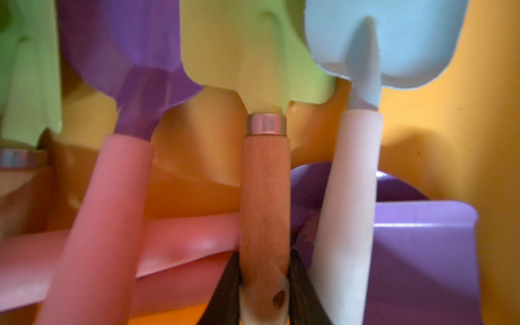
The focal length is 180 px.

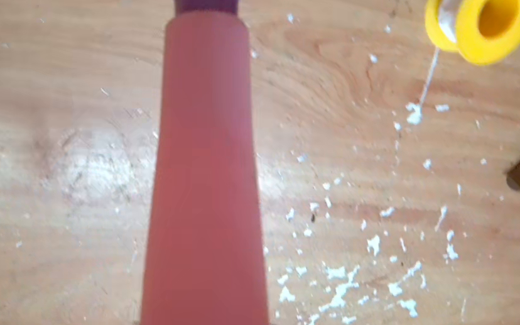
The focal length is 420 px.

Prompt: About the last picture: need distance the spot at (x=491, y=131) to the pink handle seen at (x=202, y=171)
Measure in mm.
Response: about 318 millimetres

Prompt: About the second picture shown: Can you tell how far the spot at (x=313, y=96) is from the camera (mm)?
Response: about 274 millimetres

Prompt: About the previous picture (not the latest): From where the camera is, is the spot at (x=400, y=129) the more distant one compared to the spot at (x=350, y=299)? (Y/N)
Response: Y

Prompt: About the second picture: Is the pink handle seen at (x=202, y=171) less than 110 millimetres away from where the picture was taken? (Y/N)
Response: Y

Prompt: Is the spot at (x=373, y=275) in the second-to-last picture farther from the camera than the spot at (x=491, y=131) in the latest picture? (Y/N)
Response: N

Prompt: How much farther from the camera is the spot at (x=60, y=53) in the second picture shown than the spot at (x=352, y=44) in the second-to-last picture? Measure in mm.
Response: 127 millimetres

